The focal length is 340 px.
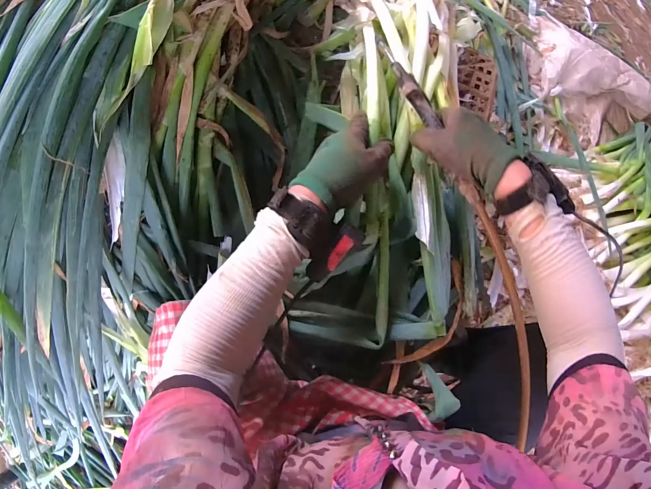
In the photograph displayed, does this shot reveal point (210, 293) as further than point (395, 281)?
No

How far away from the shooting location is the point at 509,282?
1.098ft

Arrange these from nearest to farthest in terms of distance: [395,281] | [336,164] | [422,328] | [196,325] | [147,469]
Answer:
[147,469] → [196,325] → [336,164] → [422,328] → [395,281]

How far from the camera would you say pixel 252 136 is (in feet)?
1.703

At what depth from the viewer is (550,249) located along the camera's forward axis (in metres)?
0.280

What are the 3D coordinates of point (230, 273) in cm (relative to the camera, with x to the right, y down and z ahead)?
(-8.4, 2.6, 29.4)

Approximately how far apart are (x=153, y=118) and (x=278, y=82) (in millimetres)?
234

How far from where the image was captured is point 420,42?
0.467 m

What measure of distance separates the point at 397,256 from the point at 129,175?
0.366m

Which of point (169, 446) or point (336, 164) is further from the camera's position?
point (336, 164)

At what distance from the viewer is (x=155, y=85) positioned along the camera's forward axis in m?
0.371

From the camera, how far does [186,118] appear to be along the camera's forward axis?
40.6 centimetres

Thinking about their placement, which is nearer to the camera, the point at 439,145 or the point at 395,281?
the point at 439,145

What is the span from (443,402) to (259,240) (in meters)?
0.291

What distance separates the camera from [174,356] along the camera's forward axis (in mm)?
270

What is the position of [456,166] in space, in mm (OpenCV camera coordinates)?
(136, -78, 329)

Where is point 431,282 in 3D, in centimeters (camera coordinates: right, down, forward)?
(12.4, 4.5, 38.8)

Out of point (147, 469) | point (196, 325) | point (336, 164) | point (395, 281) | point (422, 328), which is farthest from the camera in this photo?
point (395, 281)

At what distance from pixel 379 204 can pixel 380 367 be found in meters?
0.281

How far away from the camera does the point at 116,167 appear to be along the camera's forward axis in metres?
0.359

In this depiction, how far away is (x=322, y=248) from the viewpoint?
337 mm

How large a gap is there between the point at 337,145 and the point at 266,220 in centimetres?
10.9

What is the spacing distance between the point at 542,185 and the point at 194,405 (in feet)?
1.164
